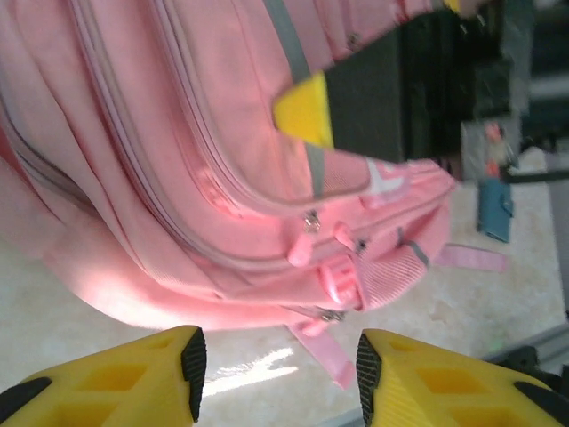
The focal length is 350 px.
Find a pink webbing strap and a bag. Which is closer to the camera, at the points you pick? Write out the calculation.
Pink webbing strap: at (321, 346), depth: about 34.2 cm
Bag: at (155, 186), depth: about 18.2 cm
Comparison: 18.2 < 34.2
Answer: bag
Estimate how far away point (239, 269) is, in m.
0.22
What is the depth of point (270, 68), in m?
0.18
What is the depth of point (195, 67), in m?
0.17
